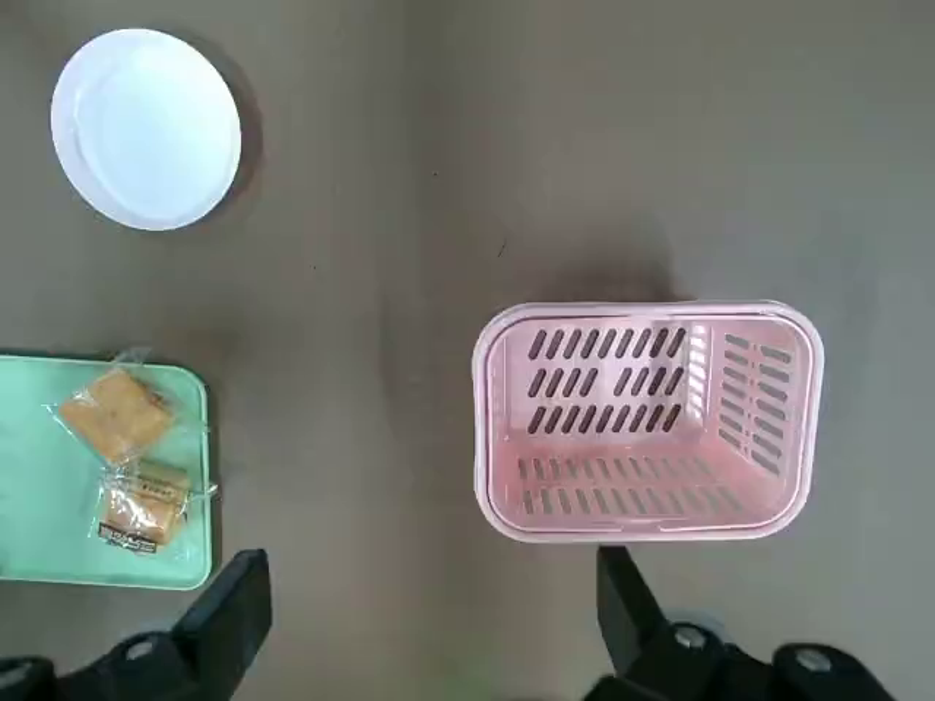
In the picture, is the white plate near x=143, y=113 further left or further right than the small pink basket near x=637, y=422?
left
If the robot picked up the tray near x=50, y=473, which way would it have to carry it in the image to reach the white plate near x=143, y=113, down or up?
up
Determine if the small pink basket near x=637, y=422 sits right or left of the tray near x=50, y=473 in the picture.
right
